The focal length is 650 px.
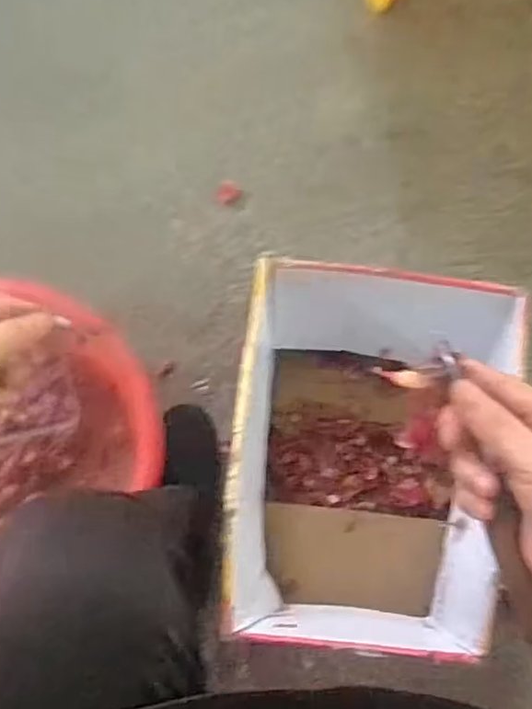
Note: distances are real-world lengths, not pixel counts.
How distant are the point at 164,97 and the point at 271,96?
0.133 metres

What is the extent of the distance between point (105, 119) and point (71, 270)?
0.192 meters

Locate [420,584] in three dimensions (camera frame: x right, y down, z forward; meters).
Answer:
(0.195, 0.292, 0.763)

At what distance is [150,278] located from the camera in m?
0.859

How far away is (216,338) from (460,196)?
0.366m

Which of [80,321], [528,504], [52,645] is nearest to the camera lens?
[528,504]

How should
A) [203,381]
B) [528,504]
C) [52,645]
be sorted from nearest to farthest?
[528,504]
[52,645]
[203,381]

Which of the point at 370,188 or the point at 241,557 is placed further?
the point at 370,188

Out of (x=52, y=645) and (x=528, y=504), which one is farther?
(x=52, y=645)

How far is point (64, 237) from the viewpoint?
2.836ft

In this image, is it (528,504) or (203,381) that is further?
(203,381)

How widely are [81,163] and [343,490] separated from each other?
1.702 ft

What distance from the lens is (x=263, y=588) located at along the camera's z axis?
701 mm

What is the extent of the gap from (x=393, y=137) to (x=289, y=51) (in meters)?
0.164

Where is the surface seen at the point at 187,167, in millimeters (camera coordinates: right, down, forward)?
(-91, -223, 881)

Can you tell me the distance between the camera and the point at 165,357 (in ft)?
2.722

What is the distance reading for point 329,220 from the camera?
85.7 centimetres

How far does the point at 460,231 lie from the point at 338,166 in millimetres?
177

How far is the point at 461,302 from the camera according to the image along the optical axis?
0.687m

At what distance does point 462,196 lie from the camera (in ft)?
2.833

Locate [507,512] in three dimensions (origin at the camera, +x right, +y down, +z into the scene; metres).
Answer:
(0.138, 0.092, 0.347)

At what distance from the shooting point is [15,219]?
0.860 metres

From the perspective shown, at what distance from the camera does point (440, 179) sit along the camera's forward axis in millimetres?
869
